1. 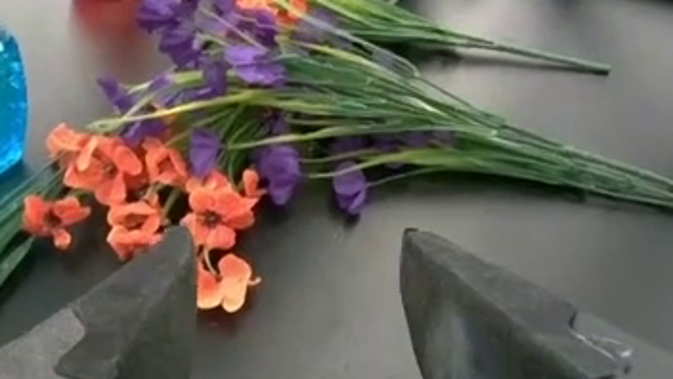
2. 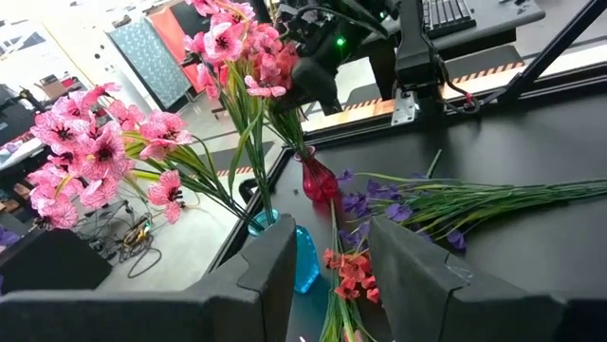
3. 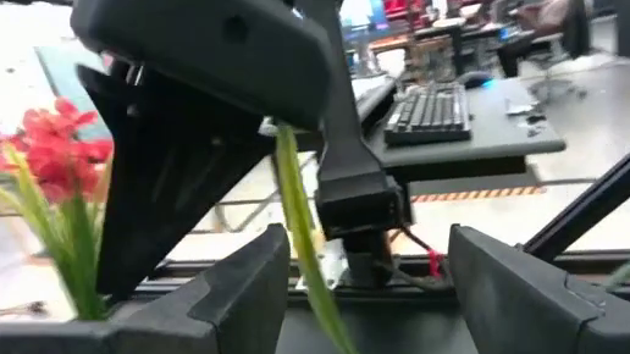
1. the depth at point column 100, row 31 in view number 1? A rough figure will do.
43 centimetres.
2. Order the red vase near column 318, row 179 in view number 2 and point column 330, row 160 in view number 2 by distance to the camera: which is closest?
The red vase near column 318, row 179 in view number 2.
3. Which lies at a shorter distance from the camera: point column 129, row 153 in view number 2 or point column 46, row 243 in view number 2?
Point column 129, row 153 in view number 2.
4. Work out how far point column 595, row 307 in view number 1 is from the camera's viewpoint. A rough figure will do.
35 centimetres.
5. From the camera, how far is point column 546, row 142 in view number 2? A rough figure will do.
48 centimetres.
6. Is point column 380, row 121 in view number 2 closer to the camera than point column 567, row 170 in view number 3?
Yes.
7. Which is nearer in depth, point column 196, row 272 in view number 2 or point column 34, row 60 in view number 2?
Point column 196, row 272 in view number 2.
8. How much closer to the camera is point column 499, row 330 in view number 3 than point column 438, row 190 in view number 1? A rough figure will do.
31 centimetres.
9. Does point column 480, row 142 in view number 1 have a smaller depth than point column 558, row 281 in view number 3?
No.
